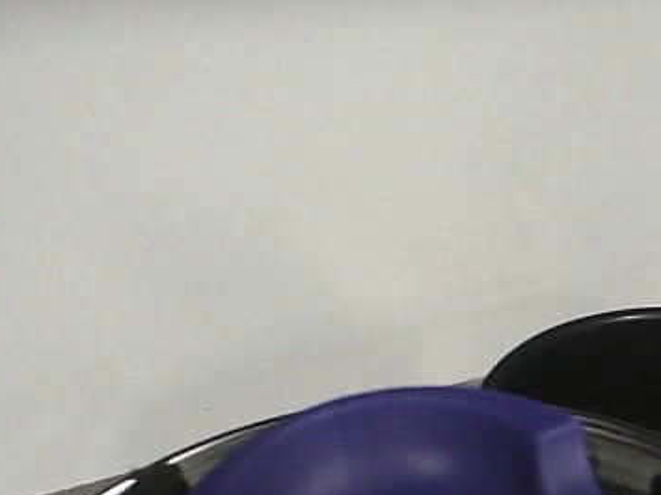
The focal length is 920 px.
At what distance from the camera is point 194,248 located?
1.495 ft

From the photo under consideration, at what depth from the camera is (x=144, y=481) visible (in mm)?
103

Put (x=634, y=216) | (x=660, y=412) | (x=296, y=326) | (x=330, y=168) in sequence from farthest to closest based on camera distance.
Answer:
1. (x=634, y=216)
2. (x=296, y=326)
3. (x=330, y=168)
4. (x=660, y=412)

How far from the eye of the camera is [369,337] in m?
0.515

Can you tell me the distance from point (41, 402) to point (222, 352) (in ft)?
0.290

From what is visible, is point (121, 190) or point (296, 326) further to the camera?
point (296, 326)

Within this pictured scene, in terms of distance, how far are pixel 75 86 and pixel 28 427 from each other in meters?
0.169

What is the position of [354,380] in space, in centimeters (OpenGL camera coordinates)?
(1.4, -7.6, -52.4)

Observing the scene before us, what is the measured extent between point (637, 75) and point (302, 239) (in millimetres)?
213

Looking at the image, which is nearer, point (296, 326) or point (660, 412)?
point (660, 412)

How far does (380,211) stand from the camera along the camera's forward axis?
0.484 metres

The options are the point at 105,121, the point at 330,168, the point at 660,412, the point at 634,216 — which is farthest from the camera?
the point at 634,216

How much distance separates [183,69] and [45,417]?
0.183m

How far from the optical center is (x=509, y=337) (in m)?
0.551

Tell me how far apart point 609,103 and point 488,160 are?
0.266ft

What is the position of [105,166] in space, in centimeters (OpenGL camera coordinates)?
(-9.9, 3.6, -42.4)

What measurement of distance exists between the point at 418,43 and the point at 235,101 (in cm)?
9.5

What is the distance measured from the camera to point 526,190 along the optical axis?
51.1cm

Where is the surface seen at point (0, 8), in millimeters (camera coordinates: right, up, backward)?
(-129, 95, -386)

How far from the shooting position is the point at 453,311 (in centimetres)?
52.8

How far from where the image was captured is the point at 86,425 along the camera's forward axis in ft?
1.553

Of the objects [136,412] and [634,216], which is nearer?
[136,412]

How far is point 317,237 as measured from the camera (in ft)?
1.565
